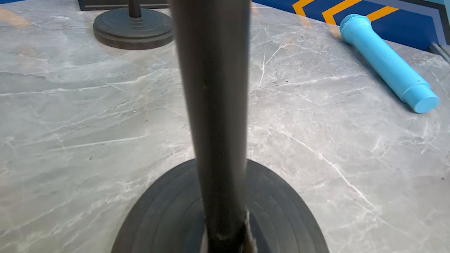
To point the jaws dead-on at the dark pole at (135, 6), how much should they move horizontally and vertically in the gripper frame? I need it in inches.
Left by 5.1 in, up by 2.7 in
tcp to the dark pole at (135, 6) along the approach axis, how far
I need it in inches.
10.2 in
